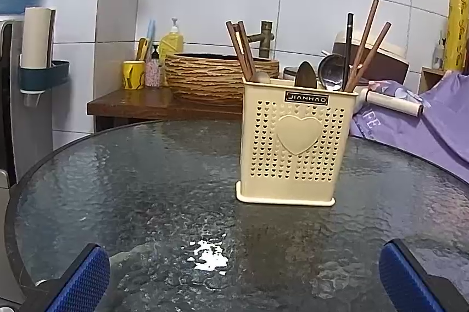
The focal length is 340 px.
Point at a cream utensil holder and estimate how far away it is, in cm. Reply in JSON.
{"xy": [293, 143], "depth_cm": 41.2}
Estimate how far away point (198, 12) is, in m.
1.302
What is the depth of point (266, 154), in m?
0.417
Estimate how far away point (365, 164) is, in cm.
62.7
